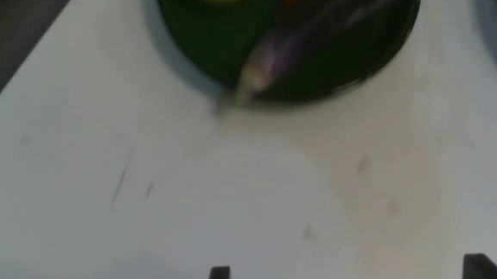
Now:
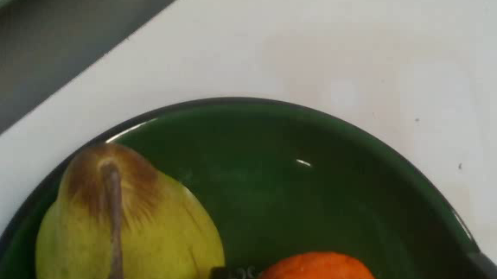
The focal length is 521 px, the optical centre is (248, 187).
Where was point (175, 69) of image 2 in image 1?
out of view
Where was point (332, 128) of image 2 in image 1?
out of view
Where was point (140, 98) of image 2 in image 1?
out of view
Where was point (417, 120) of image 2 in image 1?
out of view
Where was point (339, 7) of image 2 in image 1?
out of view
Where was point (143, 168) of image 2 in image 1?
out of view
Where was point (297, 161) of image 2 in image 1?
out of view
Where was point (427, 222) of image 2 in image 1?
out of view
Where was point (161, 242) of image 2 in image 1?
out of view
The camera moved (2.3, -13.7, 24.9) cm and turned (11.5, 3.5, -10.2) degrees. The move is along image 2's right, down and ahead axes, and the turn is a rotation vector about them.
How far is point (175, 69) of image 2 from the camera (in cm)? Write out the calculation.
Same point in image 1: out of view, so can't triangulate
Depth ~ 29.5 cm
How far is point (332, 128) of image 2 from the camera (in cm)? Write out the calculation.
Same point in image 1: out of view, so can't triangulate
Depth ~ 26.2 cm
